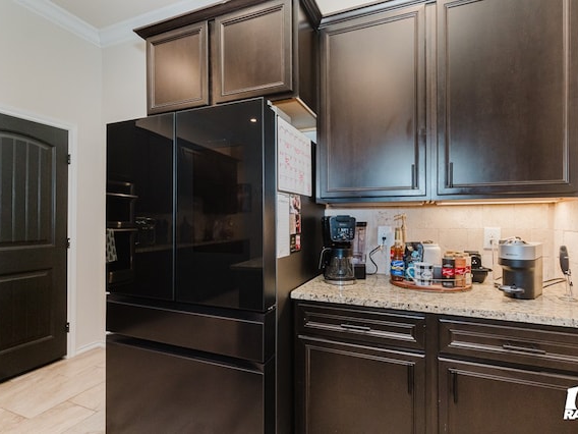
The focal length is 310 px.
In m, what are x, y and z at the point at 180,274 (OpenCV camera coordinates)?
(-0.54, 0.29, 1.57)

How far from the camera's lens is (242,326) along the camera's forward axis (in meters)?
1.42

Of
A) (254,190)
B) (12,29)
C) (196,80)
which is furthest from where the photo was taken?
(12,29)

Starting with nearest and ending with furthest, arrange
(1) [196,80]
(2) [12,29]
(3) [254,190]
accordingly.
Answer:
(3) [254,190] < (1) [196,80] < (2) [12,29]

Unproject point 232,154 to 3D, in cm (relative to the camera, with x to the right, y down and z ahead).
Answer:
(-26, -29, 146)

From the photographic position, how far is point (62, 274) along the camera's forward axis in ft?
9.29

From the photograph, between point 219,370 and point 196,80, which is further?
point 196,80

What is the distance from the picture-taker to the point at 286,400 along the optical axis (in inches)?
61.2

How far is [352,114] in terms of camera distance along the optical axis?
179 centimetres

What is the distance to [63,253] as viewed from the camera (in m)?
2.84

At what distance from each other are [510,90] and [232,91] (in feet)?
4.68

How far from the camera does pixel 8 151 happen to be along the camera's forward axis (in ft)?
8.08

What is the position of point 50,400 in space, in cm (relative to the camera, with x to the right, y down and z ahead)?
(-168, 130, 223)

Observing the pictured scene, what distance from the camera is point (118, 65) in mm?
3066

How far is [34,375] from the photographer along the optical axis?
259cm

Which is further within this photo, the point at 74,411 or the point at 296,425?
the point at 74,411

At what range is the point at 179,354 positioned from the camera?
5.17 ft

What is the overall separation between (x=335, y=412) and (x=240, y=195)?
1155 millimetres

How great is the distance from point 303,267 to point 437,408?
0.90 m

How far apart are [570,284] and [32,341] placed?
3714 millimetres

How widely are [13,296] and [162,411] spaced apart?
71.5 inches

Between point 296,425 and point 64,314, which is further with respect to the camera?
point 64,314

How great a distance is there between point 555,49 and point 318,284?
163 centimetres
